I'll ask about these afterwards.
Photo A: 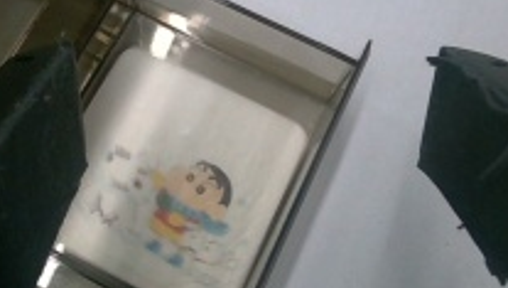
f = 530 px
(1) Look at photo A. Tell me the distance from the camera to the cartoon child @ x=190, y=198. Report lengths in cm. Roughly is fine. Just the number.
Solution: 14
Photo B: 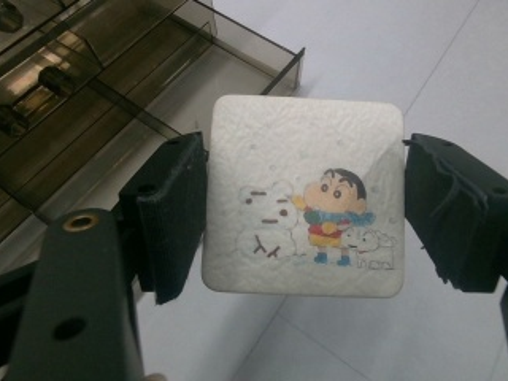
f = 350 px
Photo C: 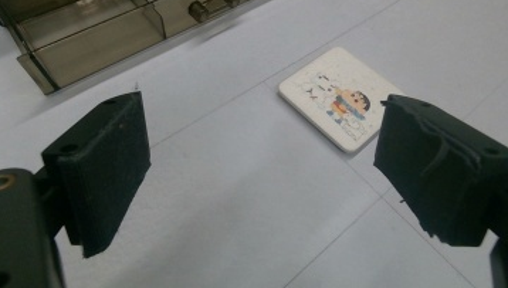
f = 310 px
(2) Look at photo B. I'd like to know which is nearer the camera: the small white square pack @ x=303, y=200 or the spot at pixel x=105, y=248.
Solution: spot at pixel x=105, y=248
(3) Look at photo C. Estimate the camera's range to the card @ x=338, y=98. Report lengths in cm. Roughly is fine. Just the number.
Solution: 18
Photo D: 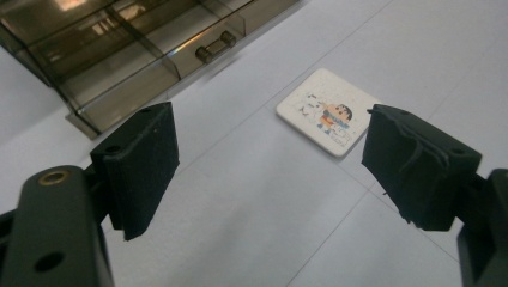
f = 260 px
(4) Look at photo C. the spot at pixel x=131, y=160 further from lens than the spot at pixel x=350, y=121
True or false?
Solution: False.
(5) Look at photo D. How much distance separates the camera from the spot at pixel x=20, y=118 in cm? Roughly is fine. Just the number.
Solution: 20
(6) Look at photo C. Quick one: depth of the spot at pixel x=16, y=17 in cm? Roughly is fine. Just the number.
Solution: 19
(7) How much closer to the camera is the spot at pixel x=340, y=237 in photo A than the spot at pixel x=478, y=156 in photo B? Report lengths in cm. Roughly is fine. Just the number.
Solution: 4
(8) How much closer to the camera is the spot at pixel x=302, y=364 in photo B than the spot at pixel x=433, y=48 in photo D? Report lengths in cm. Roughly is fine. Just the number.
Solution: 7
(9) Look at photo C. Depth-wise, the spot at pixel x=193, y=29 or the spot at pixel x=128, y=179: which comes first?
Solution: spot at pixel x=128, y=179
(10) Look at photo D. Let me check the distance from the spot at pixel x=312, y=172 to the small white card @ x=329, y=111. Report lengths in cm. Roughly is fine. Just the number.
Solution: 5
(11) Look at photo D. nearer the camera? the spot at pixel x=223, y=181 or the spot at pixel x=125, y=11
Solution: spot at pixel x=223, y=181
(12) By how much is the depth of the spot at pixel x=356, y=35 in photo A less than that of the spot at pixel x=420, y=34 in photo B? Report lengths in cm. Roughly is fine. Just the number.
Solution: 6
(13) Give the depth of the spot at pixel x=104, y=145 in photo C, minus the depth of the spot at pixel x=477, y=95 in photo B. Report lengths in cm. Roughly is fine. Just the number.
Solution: -13
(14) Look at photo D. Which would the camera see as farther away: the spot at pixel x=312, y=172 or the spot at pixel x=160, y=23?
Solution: spot at pixel x=160, y=23
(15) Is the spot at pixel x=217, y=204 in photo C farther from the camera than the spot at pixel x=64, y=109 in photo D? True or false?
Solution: False.
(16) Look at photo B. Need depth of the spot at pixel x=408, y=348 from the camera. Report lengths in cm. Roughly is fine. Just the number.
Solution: 15
